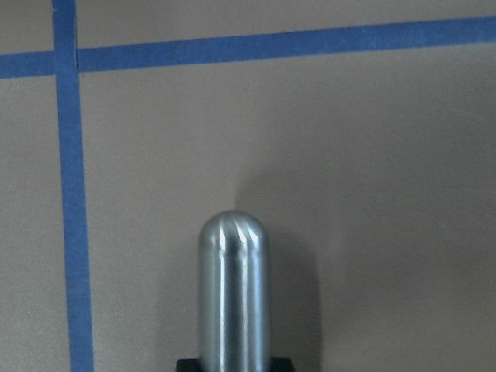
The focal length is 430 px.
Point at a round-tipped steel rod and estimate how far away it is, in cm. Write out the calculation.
Pixel: (233, 238)
Edge pixels: (199, 291), (268, 291)
Apparent size = 268 - 199 = 69 px
Real size ≈ 2.5 cm
Distance = focal length · real size / apparent size = 430 · 2.5 / 69 = 15.6 cm
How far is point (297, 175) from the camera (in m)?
0.167
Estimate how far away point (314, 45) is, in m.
0.166
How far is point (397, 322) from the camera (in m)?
0.163
